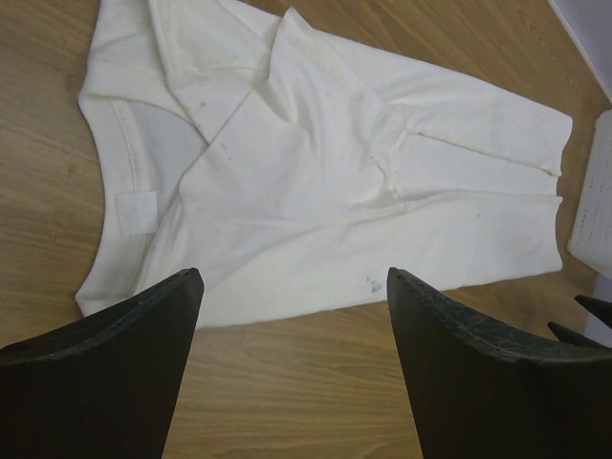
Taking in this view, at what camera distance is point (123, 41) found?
0.834 feet

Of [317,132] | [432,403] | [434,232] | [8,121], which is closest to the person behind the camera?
[432,403]

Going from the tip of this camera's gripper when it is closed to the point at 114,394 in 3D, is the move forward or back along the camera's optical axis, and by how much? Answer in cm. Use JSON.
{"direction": "back", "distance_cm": 6.7}

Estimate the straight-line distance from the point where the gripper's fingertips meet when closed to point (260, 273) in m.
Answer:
0.18

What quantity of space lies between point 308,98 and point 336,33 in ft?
0.25

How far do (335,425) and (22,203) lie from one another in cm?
34.3

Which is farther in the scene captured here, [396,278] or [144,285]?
[144,285]

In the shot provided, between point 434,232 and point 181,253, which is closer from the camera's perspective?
point 181,253

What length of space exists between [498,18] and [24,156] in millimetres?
560

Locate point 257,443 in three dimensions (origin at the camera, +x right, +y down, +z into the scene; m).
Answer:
(-0.047, 0.192, 0.343)

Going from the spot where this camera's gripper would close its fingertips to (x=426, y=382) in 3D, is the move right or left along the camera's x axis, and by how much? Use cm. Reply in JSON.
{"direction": "right", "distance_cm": 3.8}

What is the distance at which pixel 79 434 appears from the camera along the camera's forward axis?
72mm

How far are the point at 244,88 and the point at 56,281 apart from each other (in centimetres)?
19.8

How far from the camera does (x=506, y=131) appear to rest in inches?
20.26

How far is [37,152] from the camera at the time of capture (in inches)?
9.21

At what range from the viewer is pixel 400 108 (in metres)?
0.39

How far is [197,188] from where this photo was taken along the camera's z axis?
0.29m

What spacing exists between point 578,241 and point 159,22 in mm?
719

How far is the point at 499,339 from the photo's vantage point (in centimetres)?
7.7

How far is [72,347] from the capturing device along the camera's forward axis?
73mm

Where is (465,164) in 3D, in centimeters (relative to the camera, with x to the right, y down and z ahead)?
(19.8, -8.9, 47.2)

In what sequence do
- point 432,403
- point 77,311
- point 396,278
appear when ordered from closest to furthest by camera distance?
1. point 432,403
2. point 396,278
3. point 77,311

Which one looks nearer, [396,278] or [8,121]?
[396,278]

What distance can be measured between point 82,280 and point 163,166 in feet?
0.32

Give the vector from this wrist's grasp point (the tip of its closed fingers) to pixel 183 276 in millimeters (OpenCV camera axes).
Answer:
(-38, -2, -19)

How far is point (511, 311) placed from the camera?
0.58 m

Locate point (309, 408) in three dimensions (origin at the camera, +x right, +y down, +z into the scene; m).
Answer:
(0.001, 0.174, 0.372)
